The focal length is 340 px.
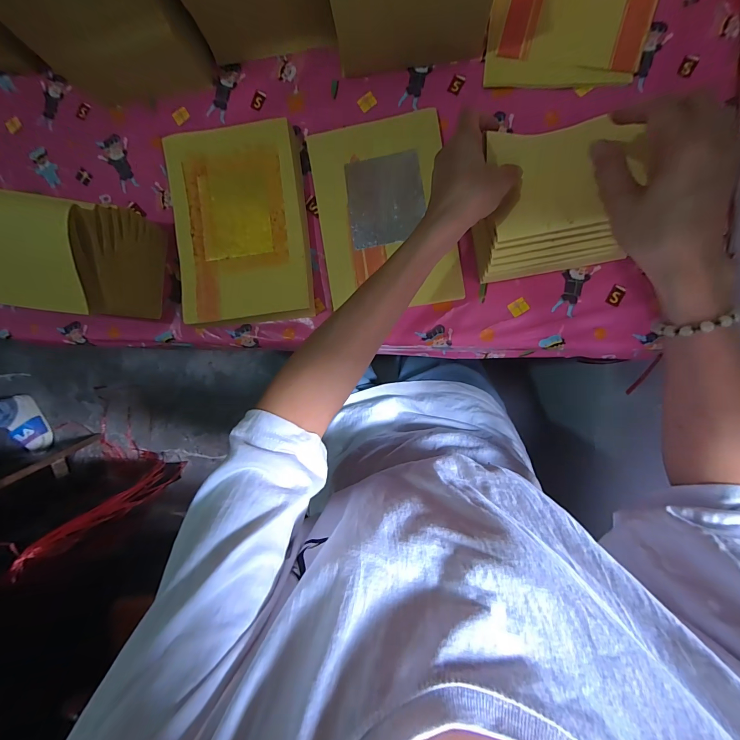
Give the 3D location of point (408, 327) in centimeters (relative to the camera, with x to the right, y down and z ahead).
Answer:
(4.9, -5.3, 42.4)

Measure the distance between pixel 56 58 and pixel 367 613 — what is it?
631mm

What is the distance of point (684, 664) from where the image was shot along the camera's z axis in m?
0.183

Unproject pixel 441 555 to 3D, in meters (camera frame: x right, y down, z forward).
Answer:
(0.049, 0.126, 0.231)

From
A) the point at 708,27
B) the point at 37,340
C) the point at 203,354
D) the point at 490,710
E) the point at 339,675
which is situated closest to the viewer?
the point at 490,710

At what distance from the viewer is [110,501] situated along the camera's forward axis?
0.960m

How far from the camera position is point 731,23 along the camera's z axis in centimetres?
36.3

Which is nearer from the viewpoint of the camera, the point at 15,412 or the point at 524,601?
the point at 524,601

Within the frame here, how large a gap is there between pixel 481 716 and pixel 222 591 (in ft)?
0.453

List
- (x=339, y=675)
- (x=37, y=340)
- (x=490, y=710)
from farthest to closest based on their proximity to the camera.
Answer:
1. (x=37, y=340)
2. (x=339, y=675)
3. (x=490, y=710)

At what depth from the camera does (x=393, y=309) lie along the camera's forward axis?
29.4cm

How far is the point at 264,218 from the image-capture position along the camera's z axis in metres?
0.412

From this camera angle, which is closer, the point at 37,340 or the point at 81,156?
the point at 81,156

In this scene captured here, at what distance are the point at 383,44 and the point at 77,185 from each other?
432 millimetres

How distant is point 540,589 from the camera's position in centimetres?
20.2

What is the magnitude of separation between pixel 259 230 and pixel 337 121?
0.547 ft

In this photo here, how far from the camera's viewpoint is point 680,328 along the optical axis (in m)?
0.254

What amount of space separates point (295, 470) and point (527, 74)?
1.640 feet

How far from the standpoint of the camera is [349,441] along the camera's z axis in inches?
21.41

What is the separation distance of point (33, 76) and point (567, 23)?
67.6 centimetres

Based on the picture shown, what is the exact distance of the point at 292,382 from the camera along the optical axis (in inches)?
10.30

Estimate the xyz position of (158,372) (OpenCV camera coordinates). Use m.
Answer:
(-0.781, 0.009, 1.254)

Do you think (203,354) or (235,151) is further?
(203,354)
